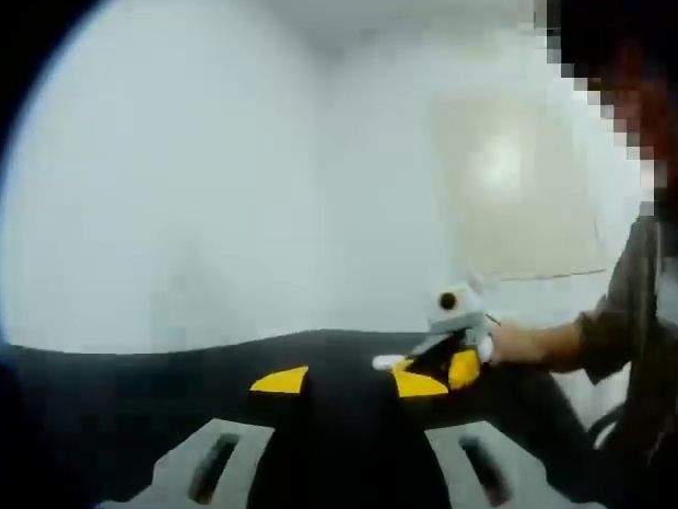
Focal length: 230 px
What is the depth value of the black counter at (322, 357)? 44.7 cm
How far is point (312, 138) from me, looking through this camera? 90.5 cm
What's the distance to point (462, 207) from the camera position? 66.4 cm
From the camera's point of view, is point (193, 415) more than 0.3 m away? nope
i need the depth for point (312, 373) 34.4 cm
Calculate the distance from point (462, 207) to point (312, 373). 65.0 cm
